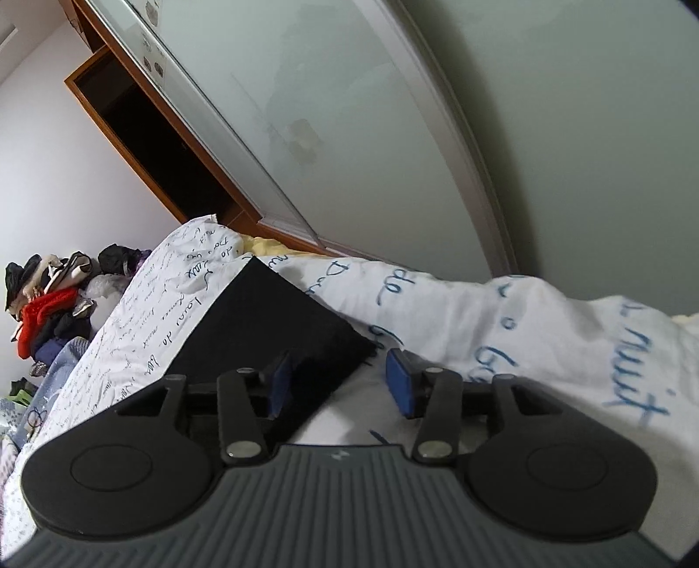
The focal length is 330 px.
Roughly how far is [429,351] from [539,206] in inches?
11.56

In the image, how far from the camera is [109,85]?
76.97 inches

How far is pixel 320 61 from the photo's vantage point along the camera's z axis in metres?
0.37

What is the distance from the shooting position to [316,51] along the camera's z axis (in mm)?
353

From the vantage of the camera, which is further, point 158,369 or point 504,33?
point 158,369

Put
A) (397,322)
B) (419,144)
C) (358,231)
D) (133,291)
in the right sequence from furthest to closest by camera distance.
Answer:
(358,231), (133,291), (419,144), (397,322)

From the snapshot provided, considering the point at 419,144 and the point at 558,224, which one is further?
the point at 419,144

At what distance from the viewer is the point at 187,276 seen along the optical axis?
0.34 metres

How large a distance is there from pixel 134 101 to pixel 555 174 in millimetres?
3566

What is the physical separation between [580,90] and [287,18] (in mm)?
365

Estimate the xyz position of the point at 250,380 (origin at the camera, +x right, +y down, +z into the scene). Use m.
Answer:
(-0.027, 0.028, 0.089)

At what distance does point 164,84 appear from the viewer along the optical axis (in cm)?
109.8

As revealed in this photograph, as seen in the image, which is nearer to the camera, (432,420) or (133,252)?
(432,420)

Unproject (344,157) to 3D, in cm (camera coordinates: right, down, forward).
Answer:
(0.2, -22.7, 55.7)

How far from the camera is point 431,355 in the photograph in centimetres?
13.1

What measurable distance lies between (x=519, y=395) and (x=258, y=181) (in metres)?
1.21

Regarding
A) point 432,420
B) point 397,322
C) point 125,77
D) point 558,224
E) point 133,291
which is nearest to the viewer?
point 432,420

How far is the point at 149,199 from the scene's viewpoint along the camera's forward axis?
7.764 ft

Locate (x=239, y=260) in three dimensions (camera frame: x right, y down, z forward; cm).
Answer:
(-9.3, -2.0, 28.1)

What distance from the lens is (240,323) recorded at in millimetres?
173

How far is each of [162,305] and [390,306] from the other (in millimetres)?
336

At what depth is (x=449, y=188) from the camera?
40.7 cm

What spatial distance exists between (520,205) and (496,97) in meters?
0.14
